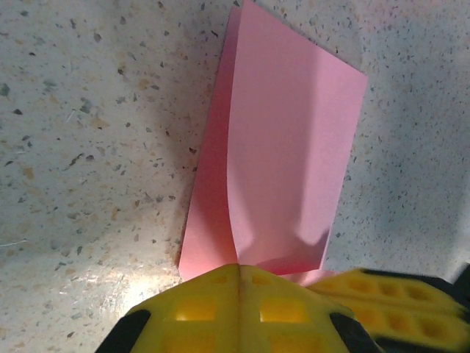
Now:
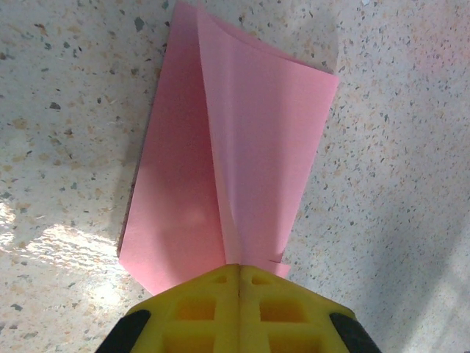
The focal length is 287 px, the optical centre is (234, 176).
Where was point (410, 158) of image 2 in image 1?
[387, 145]
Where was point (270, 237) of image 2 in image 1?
hidden
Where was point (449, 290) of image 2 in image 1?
[463, 252]
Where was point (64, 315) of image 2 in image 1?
out of view
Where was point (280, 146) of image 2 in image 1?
[223, 195]
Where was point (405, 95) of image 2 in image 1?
[363, 83]
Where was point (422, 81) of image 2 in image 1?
[379, 60]
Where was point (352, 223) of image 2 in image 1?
[338, 235]
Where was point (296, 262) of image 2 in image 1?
hidden
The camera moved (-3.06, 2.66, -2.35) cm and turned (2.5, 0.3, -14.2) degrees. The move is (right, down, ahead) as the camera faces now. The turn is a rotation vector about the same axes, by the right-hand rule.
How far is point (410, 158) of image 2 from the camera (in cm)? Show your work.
Match in image 1: (387, 145)
Lens distortion: small
With the camera's turn undone = (387, 145) rotated by (-2.5, -0.3, 14.2) degrees = (386, 196)
Parallax in y = 196 - 158 = 38 px
Pixels from centre = 196 - 176 = 20 px
Depth = (focal length * move down - pixels from centre * move ahead) / parallax = (287 * 2.66 - 20 * (-2.35)) / 38 = (763.42 - (-47)) / 38 = 810.42 / 38 = 21.3 cm
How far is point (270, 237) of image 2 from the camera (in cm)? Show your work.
Match in image 1: hidden, so can't triangulate
Estimated depth ≈ 16.1 cm
